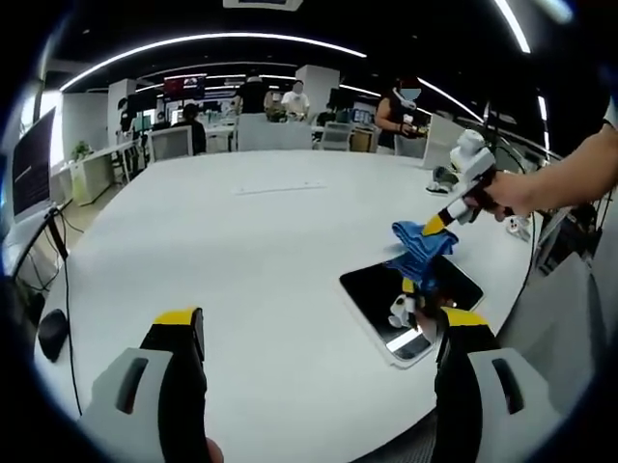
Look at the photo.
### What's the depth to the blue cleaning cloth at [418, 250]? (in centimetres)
31.8 centimetres

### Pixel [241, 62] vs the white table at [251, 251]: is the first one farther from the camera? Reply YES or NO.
YES

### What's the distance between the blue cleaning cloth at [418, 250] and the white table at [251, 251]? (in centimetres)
29.1 centimetres

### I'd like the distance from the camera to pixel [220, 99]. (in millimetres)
3635 millimetres

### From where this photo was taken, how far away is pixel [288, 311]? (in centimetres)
24.9 centimetres

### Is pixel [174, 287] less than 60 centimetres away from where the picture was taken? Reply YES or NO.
YES

